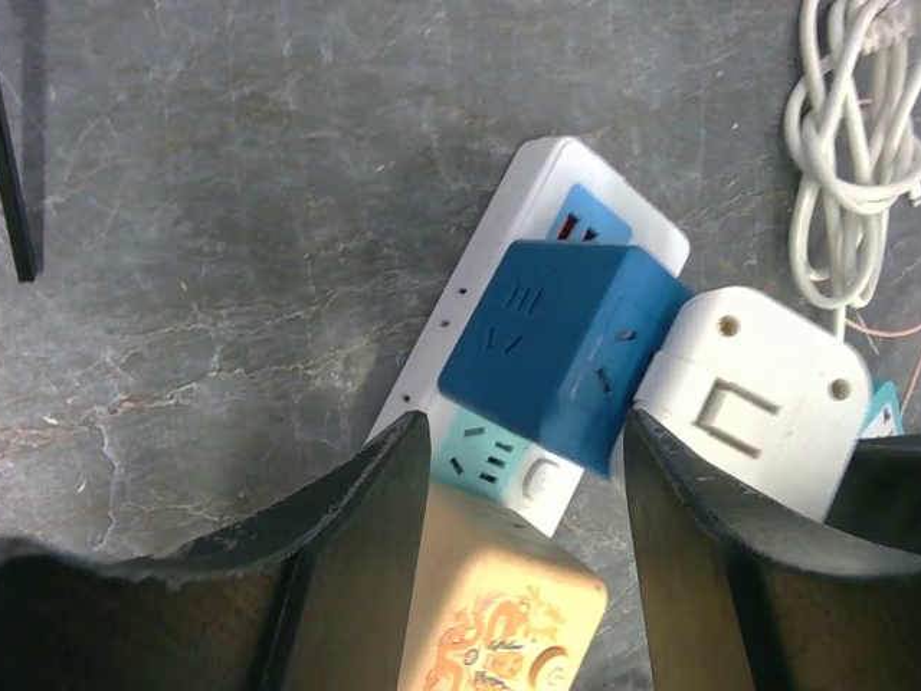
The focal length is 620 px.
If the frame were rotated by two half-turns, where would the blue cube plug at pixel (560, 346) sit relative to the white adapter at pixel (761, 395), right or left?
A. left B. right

A.

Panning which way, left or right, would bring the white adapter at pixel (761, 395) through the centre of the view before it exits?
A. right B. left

A.

